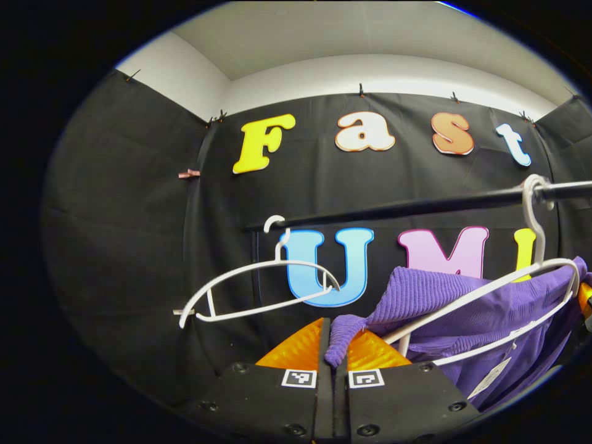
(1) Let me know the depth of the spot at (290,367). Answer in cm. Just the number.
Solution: 6.9
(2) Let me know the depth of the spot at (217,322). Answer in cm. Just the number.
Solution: 79.2
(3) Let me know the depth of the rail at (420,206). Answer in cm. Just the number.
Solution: 16.4
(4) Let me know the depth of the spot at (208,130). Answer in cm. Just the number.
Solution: 98.6
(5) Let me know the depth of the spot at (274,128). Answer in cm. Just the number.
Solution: 82.6
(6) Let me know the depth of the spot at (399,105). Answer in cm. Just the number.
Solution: 65.7
